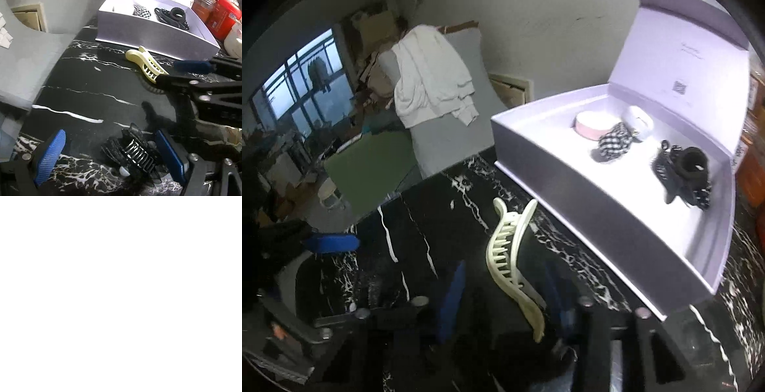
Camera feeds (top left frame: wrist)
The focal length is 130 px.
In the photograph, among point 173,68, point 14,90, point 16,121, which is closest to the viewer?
point 173,68

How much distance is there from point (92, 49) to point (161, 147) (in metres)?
0.18

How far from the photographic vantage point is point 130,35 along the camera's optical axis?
0.651ft

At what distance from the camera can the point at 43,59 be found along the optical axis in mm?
527

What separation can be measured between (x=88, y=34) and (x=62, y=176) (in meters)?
0.23

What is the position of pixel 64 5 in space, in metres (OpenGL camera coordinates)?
(-0.296, 0.500, -0.535)

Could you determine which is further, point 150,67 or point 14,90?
point 14,90

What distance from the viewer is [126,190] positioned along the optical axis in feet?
0.36

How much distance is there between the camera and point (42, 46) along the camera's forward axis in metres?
0.57

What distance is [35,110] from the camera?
0.14 metres

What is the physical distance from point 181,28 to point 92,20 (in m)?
0.22

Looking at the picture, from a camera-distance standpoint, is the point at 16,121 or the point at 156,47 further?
the point at 16,121

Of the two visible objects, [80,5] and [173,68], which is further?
[80,5]

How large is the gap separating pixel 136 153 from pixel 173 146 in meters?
0.04

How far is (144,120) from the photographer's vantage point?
0.15 meters

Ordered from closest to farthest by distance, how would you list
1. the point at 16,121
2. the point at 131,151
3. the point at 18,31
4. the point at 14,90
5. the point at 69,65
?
the point at 131,151
the point at 69,65
the point at 14,90
the point at 18,31
the point at 16,121

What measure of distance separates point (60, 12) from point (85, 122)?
2.401ft

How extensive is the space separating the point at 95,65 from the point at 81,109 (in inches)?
2.80

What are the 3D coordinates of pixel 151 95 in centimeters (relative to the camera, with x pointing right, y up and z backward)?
(4.1, 0.3, -17.2)

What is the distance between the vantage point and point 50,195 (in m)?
0.09

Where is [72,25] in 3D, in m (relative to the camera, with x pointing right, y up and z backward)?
(-0.278, 0.422, -0.650)

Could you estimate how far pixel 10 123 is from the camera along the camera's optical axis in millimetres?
731

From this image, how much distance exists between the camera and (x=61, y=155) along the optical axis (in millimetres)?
117
